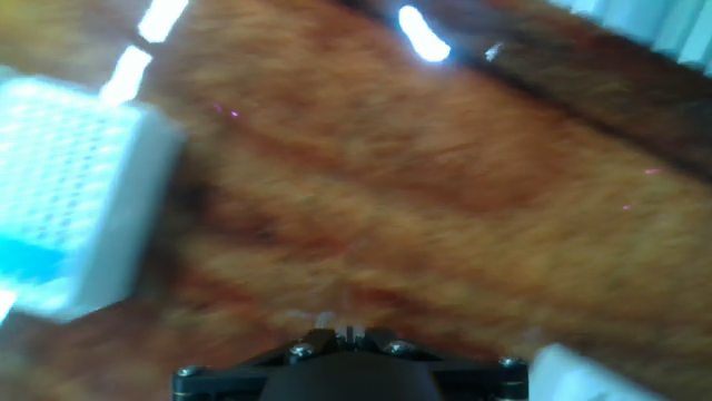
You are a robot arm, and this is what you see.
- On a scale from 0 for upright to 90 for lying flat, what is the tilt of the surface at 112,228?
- about 2°
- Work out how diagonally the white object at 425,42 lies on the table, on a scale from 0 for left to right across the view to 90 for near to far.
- about 50°
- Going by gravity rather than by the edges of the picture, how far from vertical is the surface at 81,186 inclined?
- about 88°
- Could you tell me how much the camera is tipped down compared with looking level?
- about 87°
